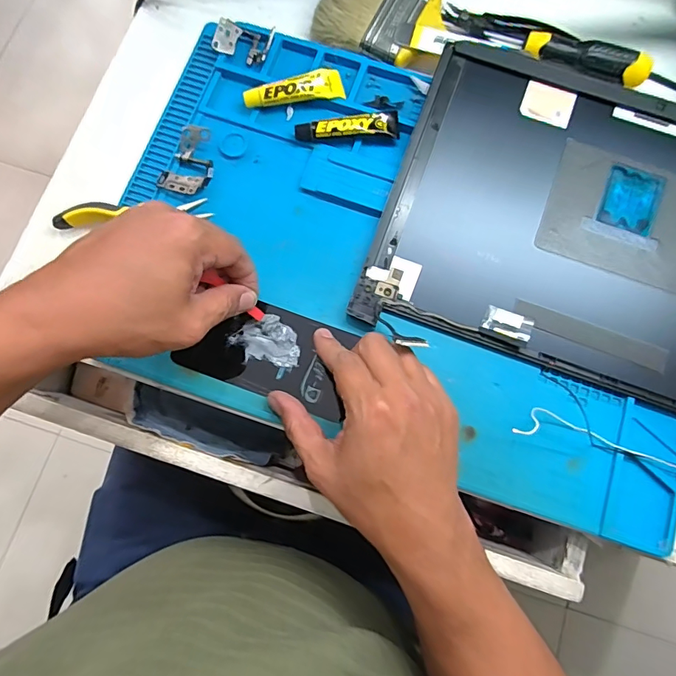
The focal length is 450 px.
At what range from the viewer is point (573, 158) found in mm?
370

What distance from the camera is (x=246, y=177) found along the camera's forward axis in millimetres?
379

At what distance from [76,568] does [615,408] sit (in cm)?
54.6

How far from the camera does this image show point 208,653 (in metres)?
0.235

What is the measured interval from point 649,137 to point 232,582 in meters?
0.475

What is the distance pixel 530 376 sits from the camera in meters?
0.351

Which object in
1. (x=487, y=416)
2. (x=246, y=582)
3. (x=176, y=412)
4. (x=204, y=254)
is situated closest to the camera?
(x=204, y=254)

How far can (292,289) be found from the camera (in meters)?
0.366

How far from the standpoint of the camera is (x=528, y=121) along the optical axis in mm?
378

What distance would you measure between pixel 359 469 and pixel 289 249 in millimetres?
192

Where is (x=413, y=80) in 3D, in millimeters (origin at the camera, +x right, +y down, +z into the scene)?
(66, -226, 395)

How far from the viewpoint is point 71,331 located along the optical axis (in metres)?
0.235

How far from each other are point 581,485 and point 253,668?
0.253 meters

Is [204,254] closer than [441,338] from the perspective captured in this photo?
Yes

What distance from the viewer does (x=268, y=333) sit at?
1.155 feet

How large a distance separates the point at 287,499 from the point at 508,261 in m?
0.257

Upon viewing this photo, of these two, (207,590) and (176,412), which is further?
(176,412)

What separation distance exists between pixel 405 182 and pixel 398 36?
0.447 feet

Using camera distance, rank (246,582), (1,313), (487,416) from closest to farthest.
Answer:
(1,313) → (246,582) → (487,416)

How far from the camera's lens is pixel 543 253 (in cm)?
36.1

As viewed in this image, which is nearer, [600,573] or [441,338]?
[441,338]

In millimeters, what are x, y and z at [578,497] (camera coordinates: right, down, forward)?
(177, 117, 331)

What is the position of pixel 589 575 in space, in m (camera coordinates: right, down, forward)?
(0.610, 0.576, 1.095)
